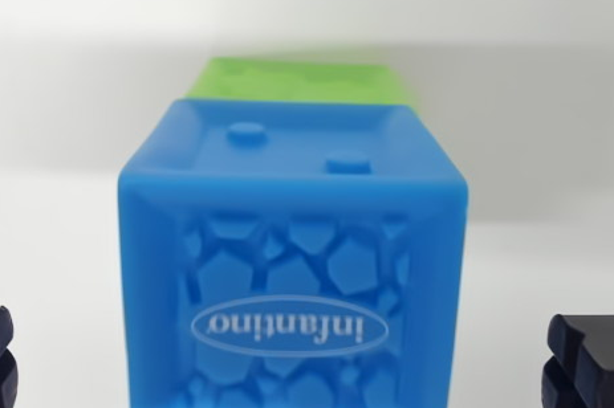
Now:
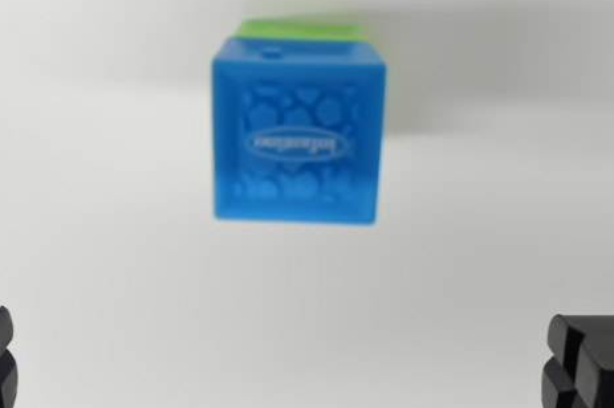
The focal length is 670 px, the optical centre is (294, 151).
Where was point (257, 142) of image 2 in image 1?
[215, 324]
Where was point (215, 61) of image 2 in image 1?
[127, 181]
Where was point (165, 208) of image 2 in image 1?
[106, 328]
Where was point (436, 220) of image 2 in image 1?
[502, 345]
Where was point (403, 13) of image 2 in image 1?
[456, 48]
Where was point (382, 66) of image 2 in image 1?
[457, 185]
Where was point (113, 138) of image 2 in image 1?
[27, 230]
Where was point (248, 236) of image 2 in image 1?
hidden
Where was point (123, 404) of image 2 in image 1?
out of view
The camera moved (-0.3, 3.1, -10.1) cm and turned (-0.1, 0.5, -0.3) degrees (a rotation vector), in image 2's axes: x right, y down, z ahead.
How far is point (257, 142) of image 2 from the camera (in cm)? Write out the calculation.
Same point in image 1: (215, 324)
Lens distortion: small
Corrected for the turn = (215, 324) rotated by (0.1, -0.5, 0.3) degrees = (208, 323)
Disparity in y = 323 - 142 = 181 px
Pixels from centre = 323 - 151 = 172 px
Depth = (focal length * move down - pixels from centre * move ahead) / disparity = (670 * 3.1 - 172 * (-10.1)) / 181 = (2077 - (-1737.2)) / 181 = 3814.2 / 181 = 21.1 cm
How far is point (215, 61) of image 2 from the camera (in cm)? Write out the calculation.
Same point in image 1: (127, 181)
Lens distortion: small
Corrected for the turn = (127, 181) rotated by (0.1, -0.5, 0.3) degrees = (121, 179)
Disparity in y = 179 - 61 = 118 px
Pixels from centre = 179 - 151 = 28 px
Depth = (focal length * move down - pixels from centre * move ahead) / disparity = (670 * 3.1 - 28 * (-10.1)) / 118 = (2077 - (-282.8)) / 118 = 2359.8 / 118 = 20.0 cm
